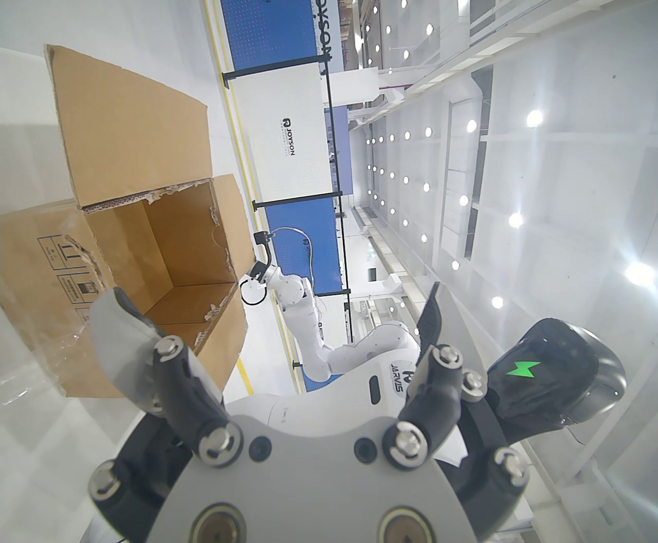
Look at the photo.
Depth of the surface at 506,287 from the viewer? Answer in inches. I'd say 213 in.
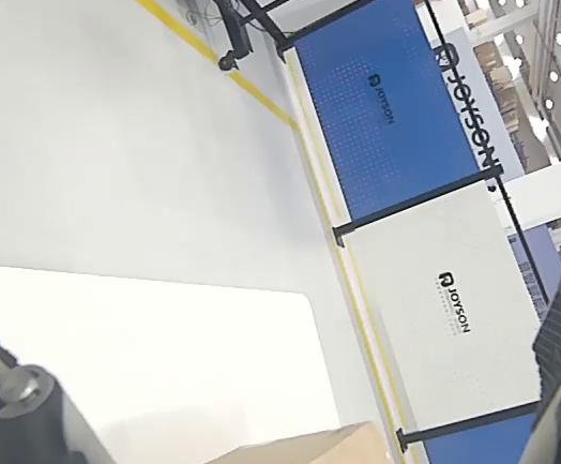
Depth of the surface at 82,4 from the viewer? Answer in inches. I'd say 70 in.
